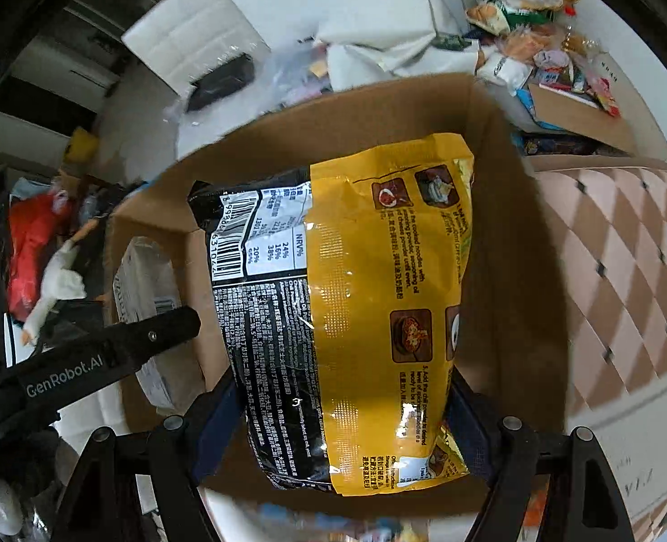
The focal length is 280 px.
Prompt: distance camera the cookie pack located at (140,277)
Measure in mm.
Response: Around 130 mm.

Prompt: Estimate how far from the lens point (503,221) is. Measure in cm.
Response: Around 16 cm.

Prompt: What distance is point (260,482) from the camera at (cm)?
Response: Around 16 cm.

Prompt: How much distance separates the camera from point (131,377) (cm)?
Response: Around 21 cm.

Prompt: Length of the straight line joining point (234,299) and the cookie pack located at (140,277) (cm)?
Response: Around 8 cm.

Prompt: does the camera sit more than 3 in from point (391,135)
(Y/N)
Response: Y.

